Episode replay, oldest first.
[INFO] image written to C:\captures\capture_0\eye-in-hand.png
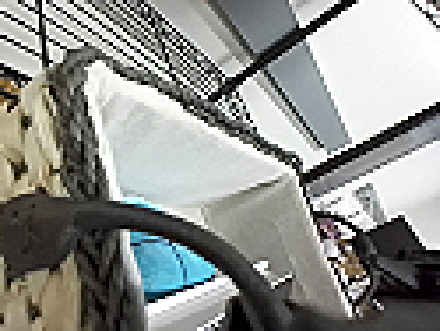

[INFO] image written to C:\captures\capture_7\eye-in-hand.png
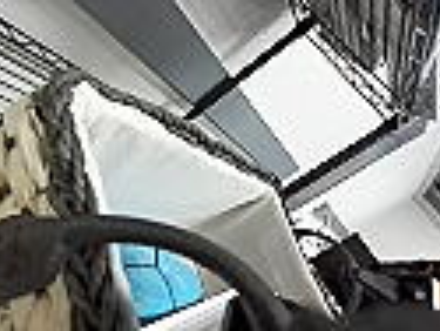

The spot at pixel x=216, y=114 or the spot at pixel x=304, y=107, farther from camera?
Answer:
spot at pixel x=304, y=107
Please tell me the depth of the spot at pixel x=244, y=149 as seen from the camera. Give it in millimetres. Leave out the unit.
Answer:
1184
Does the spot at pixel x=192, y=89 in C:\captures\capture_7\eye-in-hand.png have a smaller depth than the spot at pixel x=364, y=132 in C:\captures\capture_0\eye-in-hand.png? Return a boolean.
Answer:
true
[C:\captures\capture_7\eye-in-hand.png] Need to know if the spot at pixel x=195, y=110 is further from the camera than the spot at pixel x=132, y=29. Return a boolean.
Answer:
true
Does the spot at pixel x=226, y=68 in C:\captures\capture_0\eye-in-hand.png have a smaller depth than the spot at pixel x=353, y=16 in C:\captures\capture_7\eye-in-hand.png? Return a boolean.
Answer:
false
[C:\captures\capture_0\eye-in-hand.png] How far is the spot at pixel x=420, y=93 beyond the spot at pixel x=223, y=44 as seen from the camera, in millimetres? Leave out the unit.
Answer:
526
